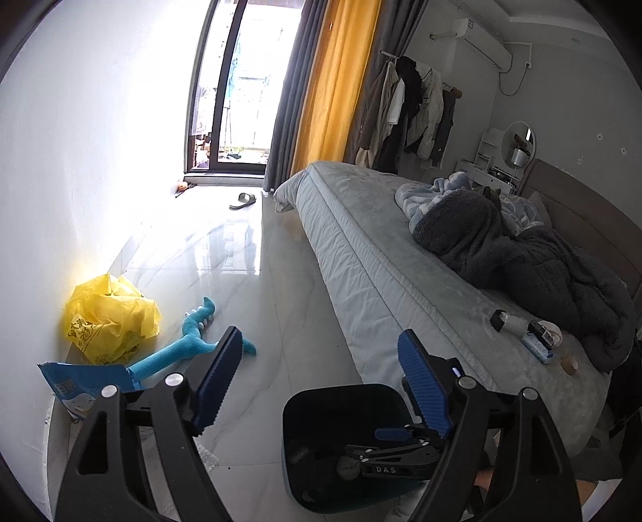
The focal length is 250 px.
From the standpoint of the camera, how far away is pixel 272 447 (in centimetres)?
49.5

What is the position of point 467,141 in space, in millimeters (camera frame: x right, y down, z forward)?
(1633, -1383, 2115)

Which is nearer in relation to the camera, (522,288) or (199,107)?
(522,288)

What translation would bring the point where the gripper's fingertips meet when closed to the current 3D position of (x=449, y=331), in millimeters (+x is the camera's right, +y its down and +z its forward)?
(206, 68, 213)

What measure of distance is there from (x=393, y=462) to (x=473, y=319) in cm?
28.7

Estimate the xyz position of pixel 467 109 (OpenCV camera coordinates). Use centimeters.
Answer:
(158.7, -167.5, 189.2)

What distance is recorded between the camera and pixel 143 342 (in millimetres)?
632

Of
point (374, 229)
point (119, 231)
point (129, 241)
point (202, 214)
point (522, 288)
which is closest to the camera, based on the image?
point (522, 288)

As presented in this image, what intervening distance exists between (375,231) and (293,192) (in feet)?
2.453

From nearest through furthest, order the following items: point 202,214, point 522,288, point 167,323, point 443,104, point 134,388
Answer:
point 134,388, point 522,288, point 167,323, point 202,214, point 443,104

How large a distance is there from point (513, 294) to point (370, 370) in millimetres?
379

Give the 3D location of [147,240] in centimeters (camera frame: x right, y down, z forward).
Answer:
(-92.0, -14.0, 108.9)

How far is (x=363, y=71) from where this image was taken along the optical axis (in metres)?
1.487

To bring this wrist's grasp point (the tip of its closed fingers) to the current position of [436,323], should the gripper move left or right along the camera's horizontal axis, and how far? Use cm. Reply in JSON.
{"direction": "right", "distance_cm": 19.2}

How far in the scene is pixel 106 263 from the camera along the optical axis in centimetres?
71.1

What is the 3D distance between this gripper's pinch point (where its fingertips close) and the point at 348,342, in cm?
49.9

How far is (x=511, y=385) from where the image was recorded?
240 millimetres

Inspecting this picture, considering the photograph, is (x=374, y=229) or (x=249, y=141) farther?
(x=249, y=141)

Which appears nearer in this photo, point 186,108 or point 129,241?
point 129,241

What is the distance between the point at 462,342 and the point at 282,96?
1.824m

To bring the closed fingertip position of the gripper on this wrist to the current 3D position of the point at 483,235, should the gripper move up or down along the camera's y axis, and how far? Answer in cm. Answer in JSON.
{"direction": "up", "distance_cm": 10.0}

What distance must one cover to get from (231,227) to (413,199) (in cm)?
104.0

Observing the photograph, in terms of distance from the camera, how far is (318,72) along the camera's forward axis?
1.416 metres

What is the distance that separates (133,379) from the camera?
1.080 feet

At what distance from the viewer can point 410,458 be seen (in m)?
0.156

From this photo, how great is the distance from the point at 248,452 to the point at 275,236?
3.567 ft

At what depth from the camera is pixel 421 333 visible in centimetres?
38.1
